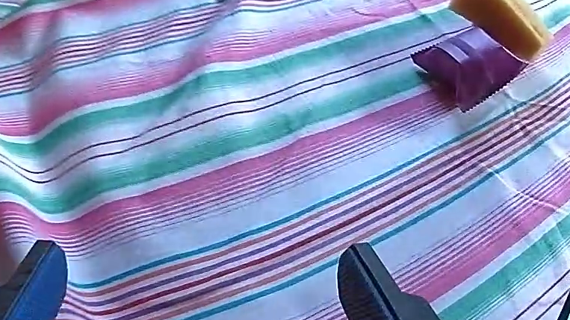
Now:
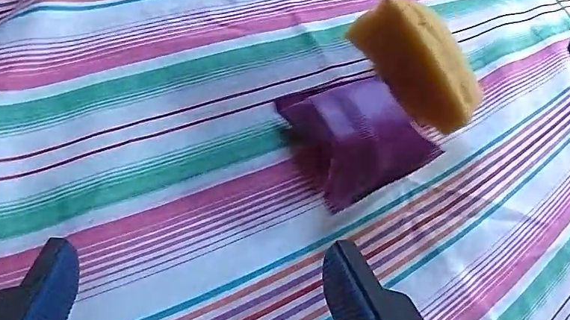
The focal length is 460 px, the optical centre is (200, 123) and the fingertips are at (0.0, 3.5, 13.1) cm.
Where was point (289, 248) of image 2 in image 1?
[441, 140]
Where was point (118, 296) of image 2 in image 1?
[336, 174]
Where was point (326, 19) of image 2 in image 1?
[434, 5]
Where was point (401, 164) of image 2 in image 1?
[505, 79]
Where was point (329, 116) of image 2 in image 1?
[451, 51]
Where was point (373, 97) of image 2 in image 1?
[477, 38]
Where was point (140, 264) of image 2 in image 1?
[347, 154]
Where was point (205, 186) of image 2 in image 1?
[378, 108]
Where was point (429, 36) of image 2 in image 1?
out of view
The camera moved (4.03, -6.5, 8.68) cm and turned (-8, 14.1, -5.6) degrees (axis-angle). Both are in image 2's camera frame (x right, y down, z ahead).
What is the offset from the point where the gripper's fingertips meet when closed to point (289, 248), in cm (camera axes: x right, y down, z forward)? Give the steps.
Match in image 1: (441, 140)
Lens distortion: significant, but it mostly cancels in the depth
Without the rotation = (441, 140) rotated by (8, -14.1, 5.6) degrees = (312, 93)
Shift in y = 93 - 248 = -155 px
Pixels from centre = 93 - 123 = -30 px
Depth = (focal length * move down - pixels from centre * move ahead) / shift = (460 * (-6.5) - (-30) * 8.68) / (-155) = (-2990 - (-260.4)) / (-155) = -2729.6 / (-155) = 17.6 cm
Right of the camera: about 3.5 cm
Down from the camera: about 5.0 cm
From the fingertips = (right, down, depth) - fingertips = (3.5, 5.0, 17.6) - (0.0, 3.5, 13.1) = (3.5, 1.5, 4.5) cm
Is that point where the fingertips would close? no
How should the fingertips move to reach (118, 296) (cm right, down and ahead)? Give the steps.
Match in image 1: (336, 174)
Lens distortion: significant, but it mostly cancels in the depth
Without the rotation = (336, 174) rotated by (8, -14.1, 5.6) degrees = (216, 116)
Shift in y = 116 - 296 = -180 px
Pixels from centre = 116 - 123 = -7 px
Depth = (focal length * move down - pixels from centre * move ahead) / shift = (460 * (-6.5) - (-7) * 8.68) / (-180) = (-2990 - (-60.76)) / (-180) = -2929.24 / (-180) = 16.3 cm
Right of the camera: about -3.1 cm
Down from the camera: about 6.5 cm
From the fingertips = (right, down, depth) - fingertips = (-3.1, 6.5, 16.3) - (0.0, 3.5, 13.1) = (-3.1, 3.0, 3.2) cm
Is that point where the fingertips would close? no
